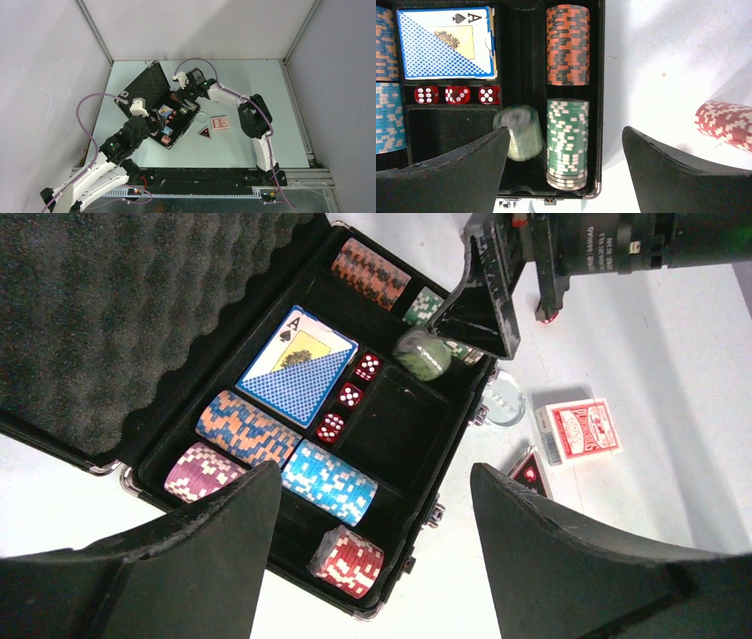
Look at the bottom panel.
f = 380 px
Input: For alignment with the blue deck located at (x=297, y=365), what lateral step should the arm take?
Output: Left 2.5 inches.
Input: How much farther forward along the gripper's axis is the blue deck located at (x=297, y=365) than the fingertips?
Output: ~6.2 inches.
